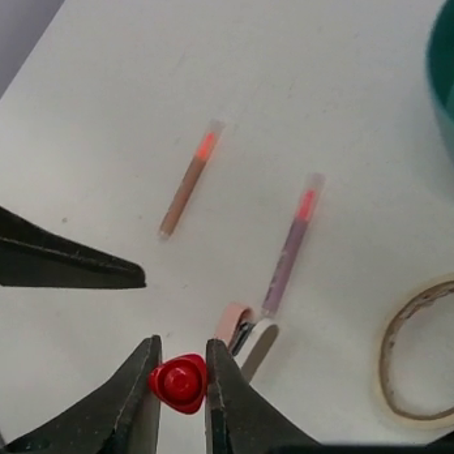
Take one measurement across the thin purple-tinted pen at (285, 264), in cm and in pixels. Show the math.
True size ≈ 12.4 cm
Edges: (266, 316), (318, 174)
Size in the image = sqrt((318 - 266)^2 + (316 - 174)^2) = 151 px
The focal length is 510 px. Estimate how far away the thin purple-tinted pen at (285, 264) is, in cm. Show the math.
Distance = focal length * true size / size in the image = 510 * 12.4 / 151 = 41.9 cm
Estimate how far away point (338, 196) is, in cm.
40.1
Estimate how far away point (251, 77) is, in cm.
47.6
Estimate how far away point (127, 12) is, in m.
0.597
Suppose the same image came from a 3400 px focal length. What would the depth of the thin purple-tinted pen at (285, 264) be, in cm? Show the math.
Distance = focal length * true size / size in the image = 3400 * 12.4 / 151 = 279.2 cm
